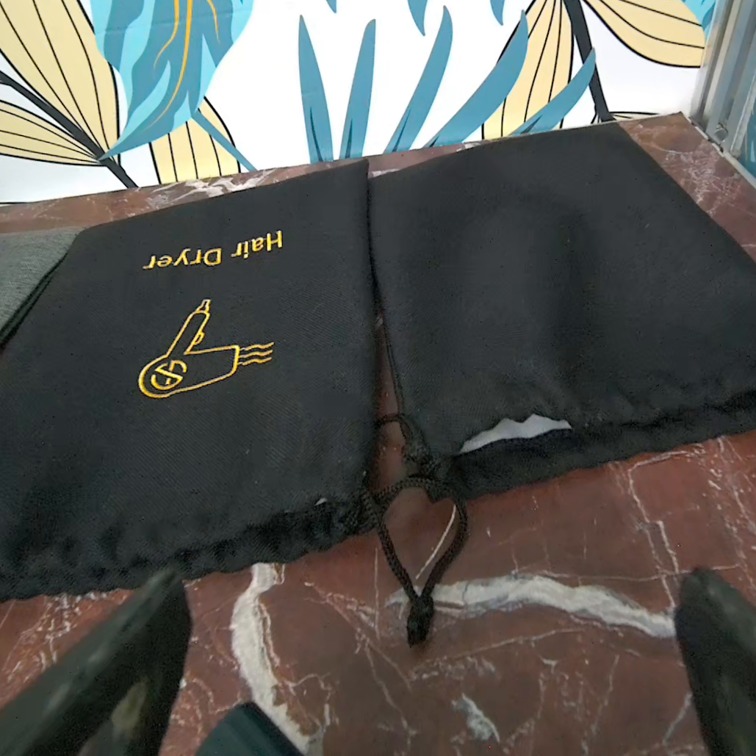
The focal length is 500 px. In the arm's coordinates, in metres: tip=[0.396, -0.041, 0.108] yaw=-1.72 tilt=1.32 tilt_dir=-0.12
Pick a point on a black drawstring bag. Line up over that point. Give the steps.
Black drawstring bag: at (164, 435)
Spot straight below the gripper: (457, 720)
Gap right in the image ≈ -0.134 m
Gap up in the image ≈ 0.099 m
Image right, in the arm's axes = (cos(yaw), sin(yaw)) = (cos(-1.72), sin(-1.72)) = (-0.149, -0.989)
Image up, in the arm's axes = (-sin(yaw), cos(yaw)) = (0.989, -0.149)
Move = gap right × image right + gap up × image up = -0.134 × (-0.149, -0.989) + 0.099 × (0.989, -0.149) = (0.118, 0.118) m
New position = tip + move = (0.396, -0.041) + (0.118, 0.118) = (0.514, 0.077) m
Distance to move = √(0.118² + 0.118²) = 0.167 m
Lined up before the move (within 0.02 m)? 0.167 ≥ 0.02, so no
